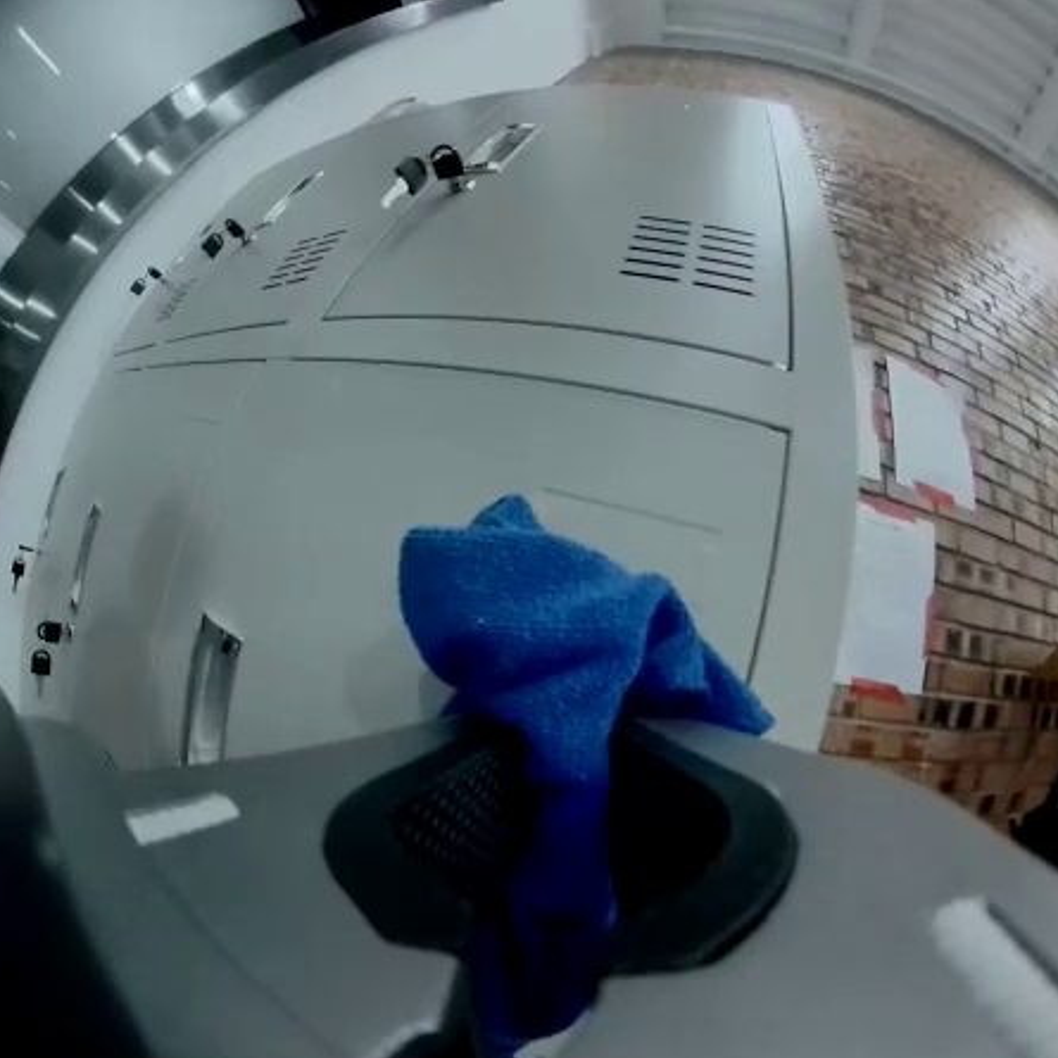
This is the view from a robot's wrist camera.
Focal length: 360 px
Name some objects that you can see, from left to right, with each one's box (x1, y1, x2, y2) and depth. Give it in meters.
- grey metal locker: [155, 361, 785, 756], 0.139 m
- grey metal locker: [330, 86, 792, 366], 0.169 m
- white paper sheet: [835, 502, 934, 694], 0.486 m
- white paper sheet: [854, 345, 882, 480], 0.554 m

